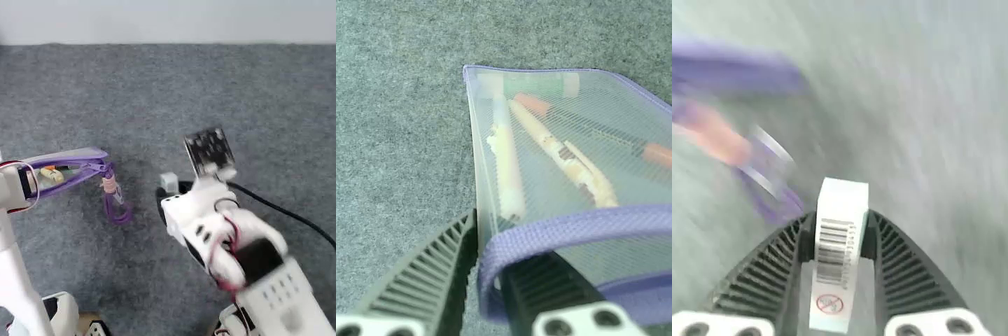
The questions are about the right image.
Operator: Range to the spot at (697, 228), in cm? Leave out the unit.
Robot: 27.7
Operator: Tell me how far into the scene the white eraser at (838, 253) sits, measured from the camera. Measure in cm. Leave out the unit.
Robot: 12.0
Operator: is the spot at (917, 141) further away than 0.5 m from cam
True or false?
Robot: false
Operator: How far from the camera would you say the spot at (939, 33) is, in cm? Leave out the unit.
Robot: 30.4
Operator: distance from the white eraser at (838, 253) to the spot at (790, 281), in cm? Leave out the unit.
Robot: 3.2
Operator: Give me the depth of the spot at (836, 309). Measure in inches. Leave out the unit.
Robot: 5.3
